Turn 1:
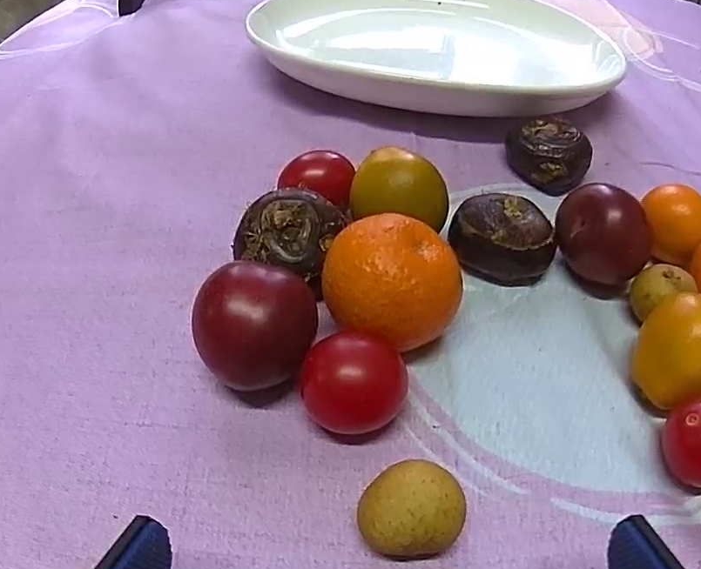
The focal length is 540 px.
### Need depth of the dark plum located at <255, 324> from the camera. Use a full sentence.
The distance between the lens and the dark plum located at <255, 324> is 14.9 cm.

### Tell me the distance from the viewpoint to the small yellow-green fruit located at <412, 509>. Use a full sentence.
From the viewpoint of this photo, the small yellow-green fruit located at <412, 509> is 12.1 cm away.

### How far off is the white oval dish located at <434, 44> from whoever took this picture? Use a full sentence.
The image puts the white oval dish located at <434, 44> at a depth of 36.5 cm.

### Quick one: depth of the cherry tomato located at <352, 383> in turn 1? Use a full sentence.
The camera sees the cherry tomato located at <352, 383> in turn 1 at a depth of 14.5 cm.

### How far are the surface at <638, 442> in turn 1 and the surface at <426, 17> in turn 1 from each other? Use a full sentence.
A string stretched from the surface at <638, 442> in turn 1 to the surface at <426, 17> in turn 1 would measure 37.6 cm.

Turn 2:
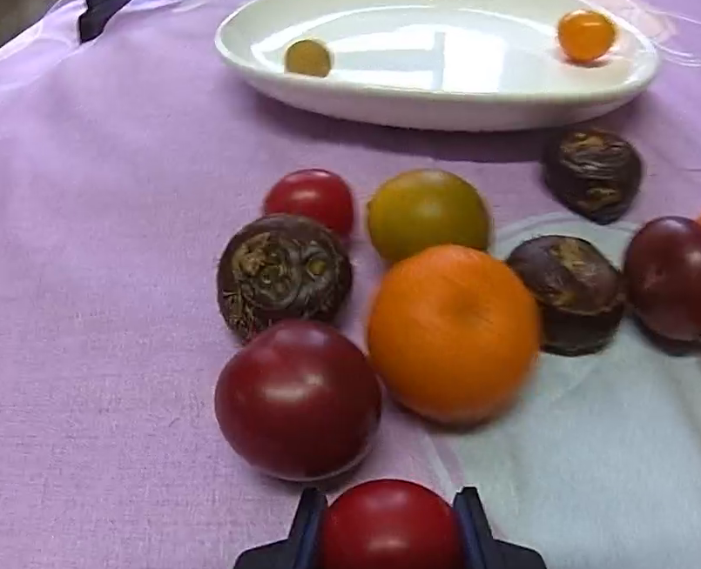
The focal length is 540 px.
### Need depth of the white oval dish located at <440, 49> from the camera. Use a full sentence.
In this image, the depth of the white oval dish located at <440, 49> is roughly 31.5 cm.

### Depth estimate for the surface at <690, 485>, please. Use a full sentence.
The surface at <690, 485> lies at roughly 12.2 cm from the camera.

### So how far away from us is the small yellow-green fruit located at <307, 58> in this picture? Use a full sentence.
The small yellow-green fruit located at <307, 58> sits 26.4 cm from the camera.

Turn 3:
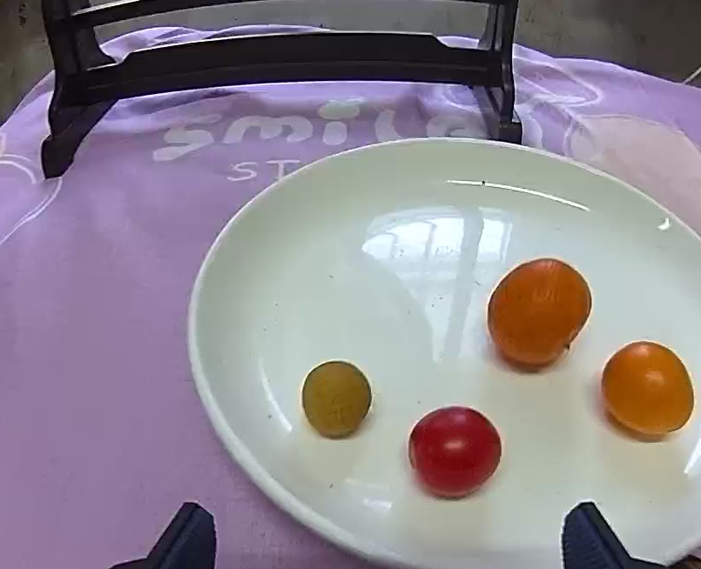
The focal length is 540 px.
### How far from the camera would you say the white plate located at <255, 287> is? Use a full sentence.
The camera sees the white plate located at <255, 287> at a depth of 24.4 cm.

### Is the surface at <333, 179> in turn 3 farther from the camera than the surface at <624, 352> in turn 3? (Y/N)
Y

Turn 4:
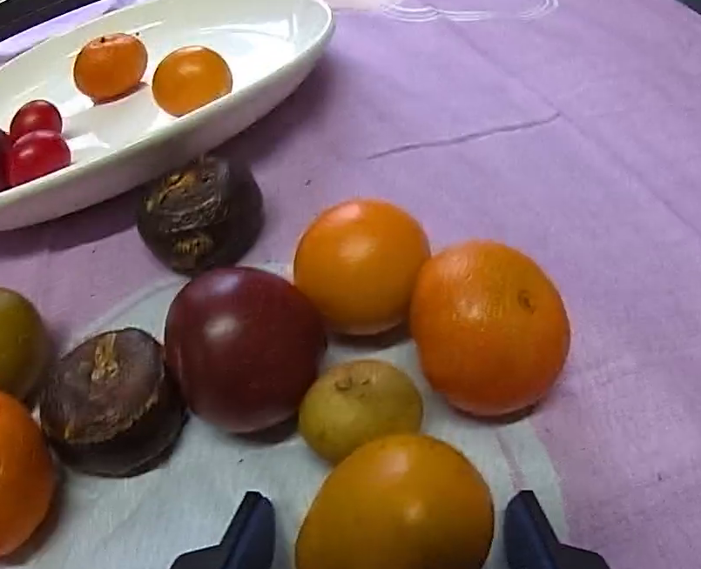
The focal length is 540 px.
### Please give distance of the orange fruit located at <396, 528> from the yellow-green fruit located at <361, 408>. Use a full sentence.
The orange fruit located at <396, 528> and the yellow-green fruit located at <361, 408> sit about 3.3 cm from each other.

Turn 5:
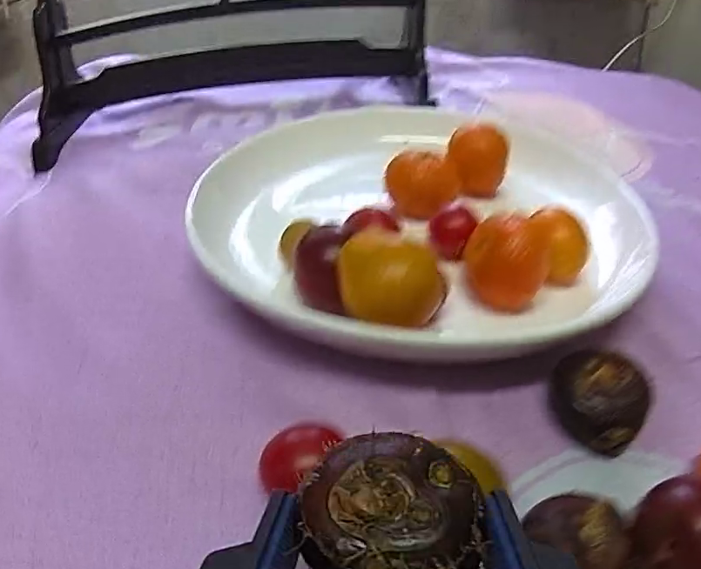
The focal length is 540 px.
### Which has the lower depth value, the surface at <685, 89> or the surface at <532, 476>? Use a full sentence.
Weighing the surface at <685, 89> against the surface at <532, 476> for camera distance, the nearer is the surface at <532, 476>.

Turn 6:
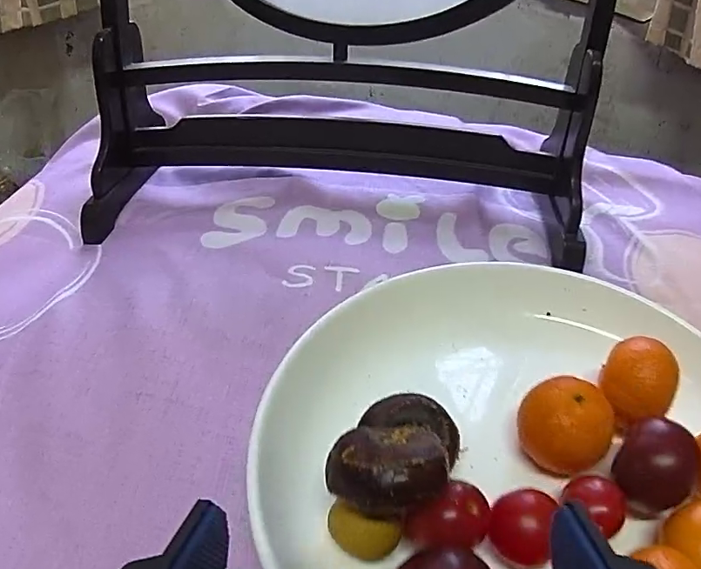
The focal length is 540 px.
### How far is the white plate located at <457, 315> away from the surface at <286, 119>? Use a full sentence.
The actual distance between the white plate located at <457, 315> and the surface at <286, 119> is close to 20.7 cm.

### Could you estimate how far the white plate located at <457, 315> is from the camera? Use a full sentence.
The distance between the lens and the white plate located at <457, 315> is 28.1 cm.

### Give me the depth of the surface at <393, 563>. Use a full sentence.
In camera coordinates, the surface at <393, 563> has a depth of 18.0 cm.

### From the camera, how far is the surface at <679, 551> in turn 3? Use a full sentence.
The distance between the camera and the surface at <679, 551> in turn 3 comes out to 12.6 cm.

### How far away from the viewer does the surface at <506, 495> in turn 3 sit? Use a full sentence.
The z-distance from the camera to the surface at <506, 495> in turn 3 is 17.5 cm.

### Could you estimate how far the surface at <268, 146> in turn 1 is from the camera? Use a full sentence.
Looking through the camera, the surface at <268, 146> in turn 1 is about 26.8 cm away.

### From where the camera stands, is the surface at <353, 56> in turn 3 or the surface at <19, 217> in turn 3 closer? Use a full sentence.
Between the surface at <19, 217> in turn 3 and the surface at <353, 56> in turn 3, the nearer to the camera turns out to be the surface at <19, 217> in turn 3.

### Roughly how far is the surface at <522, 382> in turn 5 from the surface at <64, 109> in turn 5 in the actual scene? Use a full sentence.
The vector from the surface at <522, 382> in turn 5 to the surface at <64, 109> in turn 5 has a length of 47.6 cm.

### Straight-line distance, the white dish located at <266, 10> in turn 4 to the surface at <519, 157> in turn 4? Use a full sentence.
The distance of the white dish located at <266, 10> in turn 4 from the surface at <519, 157> in turn 4 is about 20.2 cm.

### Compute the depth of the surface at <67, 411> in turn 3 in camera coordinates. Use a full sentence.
The image puts the surface at <67, 411> in turn 3 at a depth of 20.7 cm.

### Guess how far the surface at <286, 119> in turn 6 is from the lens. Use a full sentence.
The surface at <286, 119> in turn 6 sits 38.9 cm from the camera.

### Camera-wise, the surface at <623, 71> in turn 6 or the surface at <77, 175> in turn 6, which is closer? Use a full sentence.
The nearer to the camera, of the surface at <623, 71> in turn 6 and the surface at <77, 175> in turn 6, is the surface at <77, 175> in turn 6.

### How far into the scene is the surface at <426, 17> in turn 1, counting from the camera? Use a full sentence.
The surface at <426, 17> in turn 1 sits 40.7 cm from the camera.

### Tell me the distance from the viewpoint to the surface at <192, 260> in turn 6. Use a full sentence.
The surface at <192, 260> in turn 6 is at a depth of 33.5 cm.

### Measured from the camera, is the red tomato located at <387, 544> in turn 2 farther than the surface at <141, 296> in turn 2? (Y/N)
N

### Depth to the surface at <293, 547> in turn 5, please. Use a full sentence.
The surface at <293, 547> in turn 5 lies at roughly 10.3 cm from the camera.

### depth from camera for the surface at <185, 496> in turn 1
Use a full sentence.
The range from the camera to the surface at <185, 496> in turn 1 is 14.3 cm.

